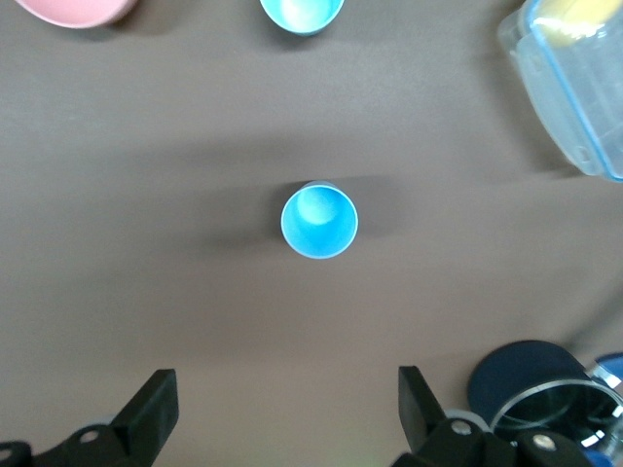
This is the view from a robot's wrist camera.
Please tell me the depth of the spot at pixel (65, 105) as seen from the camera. 42.5 centimeters
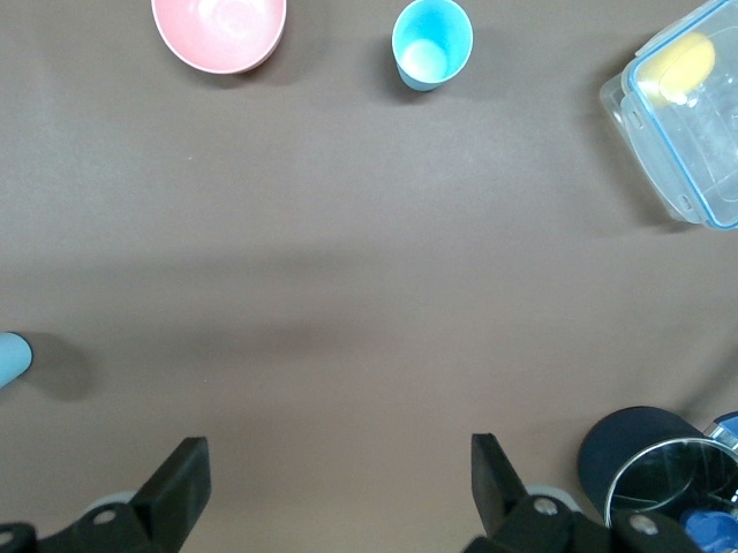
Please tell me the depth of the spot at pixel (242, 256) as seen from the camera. 54.0 centimeters
